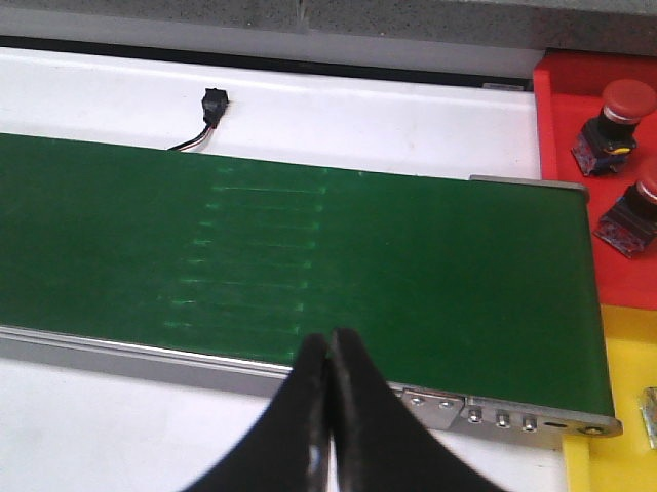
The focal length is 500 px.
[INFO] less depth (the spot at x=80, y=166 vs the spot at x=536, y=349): The spot at x=536, y=349
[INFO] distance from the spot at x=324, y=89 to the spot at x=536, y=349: 32.4 cm
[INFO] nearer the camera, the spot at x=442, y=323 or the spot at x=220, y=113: The spot at x=442, y=323
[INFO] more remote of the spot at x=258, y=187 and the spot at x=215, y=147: The spot at x=215, y=147
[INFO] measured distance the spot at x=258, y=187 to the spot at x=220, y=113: 16.3 cm
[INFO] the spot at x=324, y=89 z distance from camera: 50.2 cm
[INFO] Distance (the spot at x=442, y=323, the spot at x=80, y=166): 27.6 cm
